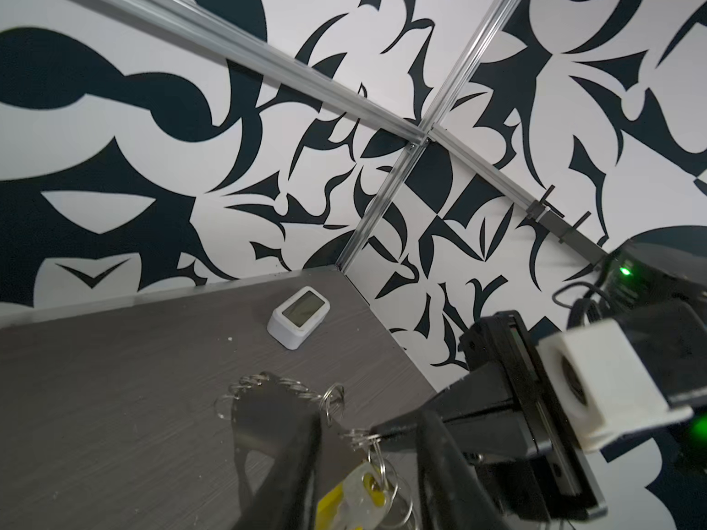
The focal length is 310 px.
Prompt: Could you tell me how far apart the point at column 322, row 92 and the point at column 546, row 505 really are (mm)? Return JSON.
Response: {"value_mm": 515}

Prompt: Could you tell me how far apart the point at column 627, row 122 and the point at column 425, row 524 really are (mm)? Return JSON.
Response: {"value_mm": 742}

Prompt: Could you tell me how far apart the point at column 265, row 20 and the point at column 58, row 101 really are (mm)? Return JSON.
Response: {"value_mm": 247}

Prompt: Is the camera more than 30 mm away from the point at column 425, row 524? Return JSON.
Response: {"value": true}

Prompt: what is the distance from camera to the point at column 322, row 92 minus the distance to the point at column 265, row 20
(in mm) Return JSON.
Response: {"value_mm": 86}

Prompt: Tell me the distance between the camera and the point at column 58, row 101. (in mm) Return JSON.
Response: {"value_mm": 332}

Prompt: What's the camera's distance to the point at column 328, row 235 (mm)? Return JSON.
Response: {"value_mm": 838}

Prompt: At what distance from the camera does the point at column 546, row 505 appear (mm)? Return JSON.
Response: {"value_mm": 160}

